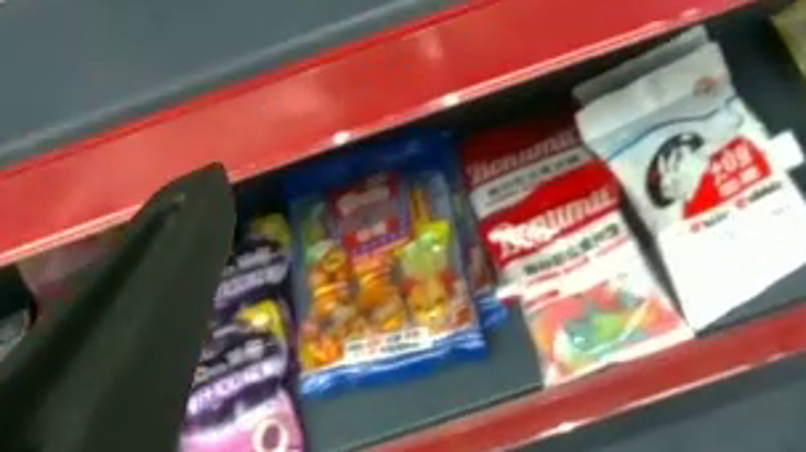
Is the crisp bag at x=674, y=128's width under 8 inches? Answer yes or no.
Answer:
Yes
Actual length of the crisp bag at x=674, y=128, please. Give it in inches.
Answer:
8.1 inches
